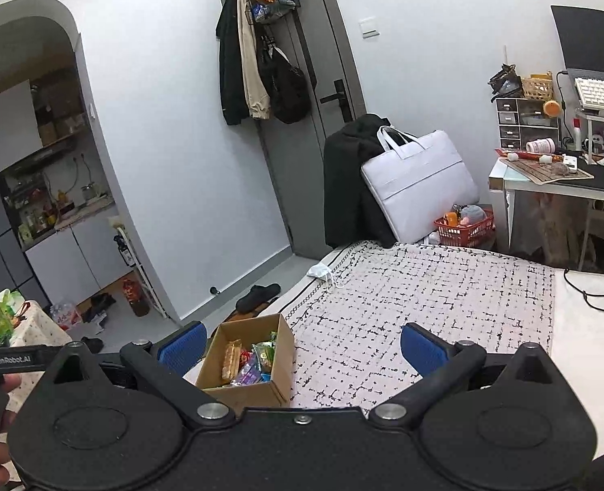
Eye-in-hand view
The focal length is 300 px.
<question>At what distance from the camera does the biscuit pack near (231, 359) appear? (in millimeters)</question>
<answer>About 574 millimeters.</answer>
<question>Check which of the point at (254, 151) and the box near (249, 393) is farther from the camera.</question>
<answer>The point at (254, 151), by depth.</answer>
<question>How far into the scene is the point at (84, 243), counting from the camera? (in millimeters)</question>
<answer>That's 2105 millimeters.</answer>
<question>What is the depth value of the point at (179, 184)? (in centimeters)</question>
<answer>151.7 centimeters from the camera.</answer>
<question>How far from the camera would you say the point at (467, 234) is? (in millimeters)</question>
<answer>771 millimeters or so.</answer>
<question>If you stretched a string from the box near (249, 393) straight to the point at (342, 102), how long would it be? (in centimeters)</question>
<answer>About 131.5 centimeters apart.</answer>
